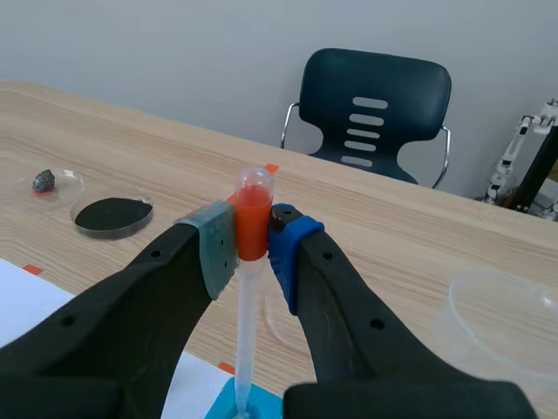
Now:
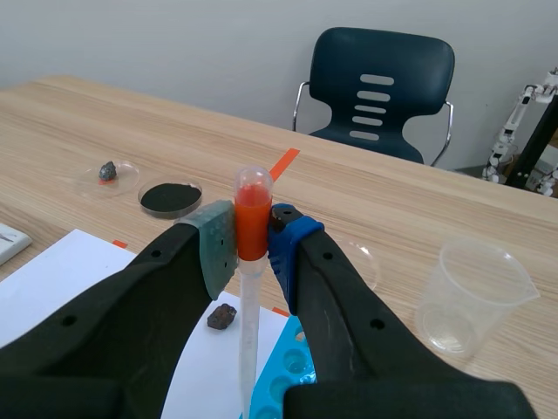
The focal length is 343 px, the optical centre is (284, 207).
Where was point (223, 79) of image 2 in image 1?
[210, 100]
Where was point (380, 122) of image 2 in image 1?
[374, 147]
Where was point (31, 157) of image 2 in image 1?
out of view
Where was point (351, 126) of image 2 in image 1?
[343, 150]
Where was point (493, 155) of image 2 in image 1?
[490, 187]
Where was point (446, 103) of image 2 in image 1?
[443, 128]
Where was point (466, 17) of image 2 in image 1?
[460, 45]
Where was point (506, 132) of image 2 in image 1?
[503, 163]
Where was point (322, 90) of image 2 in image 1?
[312, 112]
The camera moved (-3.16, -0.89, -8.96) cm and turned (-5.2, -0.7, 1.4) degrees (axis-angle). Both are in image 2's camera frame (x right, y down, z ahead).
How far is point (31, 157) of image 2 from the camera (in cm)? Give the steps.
In image 1: out of view, so can't triangulate
Depth ≈ 55.1 cm
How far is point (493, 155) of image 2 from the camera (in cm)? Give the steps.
In image 1: (490, 187)
Lens distortion: small
Corrected for the turn = (490, 187) rotated by (5.2, 0.7, -1.4) degrees = (497, 150)
Parallax in y = 150 − 155 = -5 px, too small to triangulate
Depth ≈ 168.3 cm
